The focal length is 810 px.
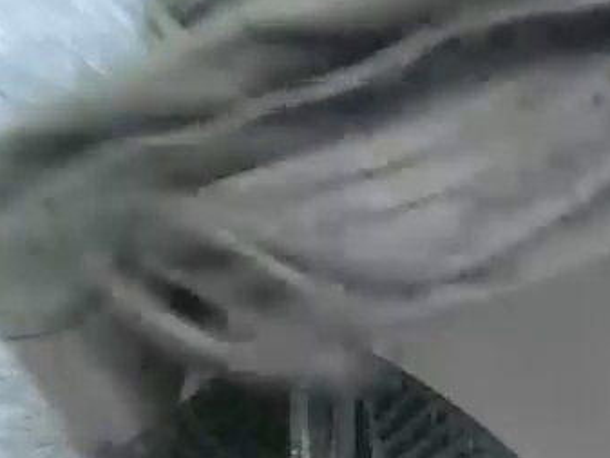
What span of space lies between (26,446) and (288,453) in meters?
0.088

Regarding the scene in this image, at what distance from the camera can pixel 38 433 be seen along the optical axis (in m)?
0.178

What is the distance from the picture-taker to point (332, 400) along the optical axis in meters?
0.123

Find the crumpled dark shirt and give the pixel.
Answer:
(554,154)

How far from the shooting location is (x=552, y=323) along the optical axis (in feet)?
0.481

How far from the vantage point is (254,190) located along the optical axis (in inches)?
4.69

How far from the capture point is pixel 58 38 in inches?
5.53

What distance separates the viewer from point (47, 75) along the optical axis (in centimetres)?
14.3

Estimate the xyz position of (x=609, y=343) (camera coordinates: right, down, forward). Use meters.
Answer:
(0.057, 0.021, 0.148)

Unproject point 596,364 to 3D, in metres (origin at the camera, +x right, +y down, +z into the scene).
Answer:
(0.055, 0.026, 0.150)

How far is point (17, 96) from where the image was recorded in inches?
5.74

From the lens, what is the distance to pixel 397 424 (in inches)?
4.31
